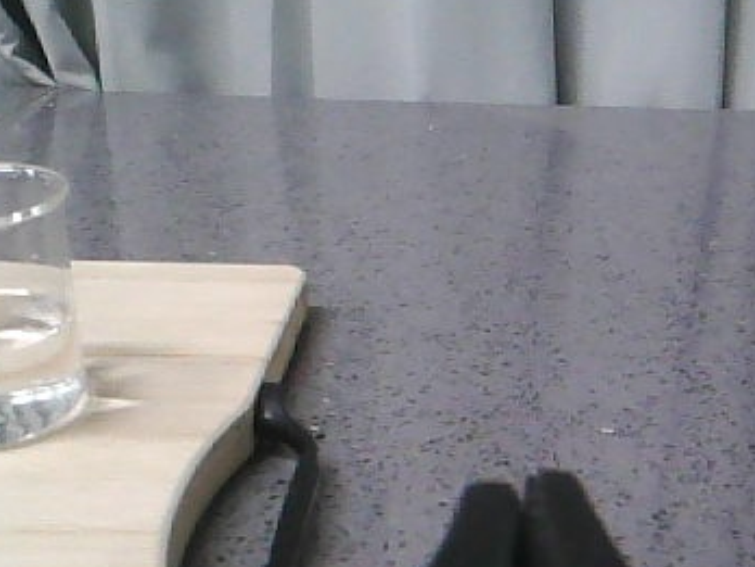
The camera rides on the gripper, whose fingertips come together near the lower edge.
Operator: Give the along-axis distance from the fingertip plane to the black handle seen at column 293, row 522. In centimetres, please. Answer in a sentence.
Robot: In the gripper's forward direction, the gap from the tips to the black handle seen at column 293, row 522 measures 11.6 centimetres.
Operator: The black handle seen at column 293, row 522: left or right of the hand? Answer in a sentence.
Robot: The black handle seen at column 293, row 522 lies to the gripper's left.
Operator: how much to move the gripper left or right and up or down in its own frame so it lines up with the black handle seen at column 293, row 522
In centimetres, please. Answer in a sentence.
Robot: The sideways and vertical offset from the gripper's axis to the black handle seen at column 293, row 522 is 5.5 centimetres to the left and 7.5 centimetres down.
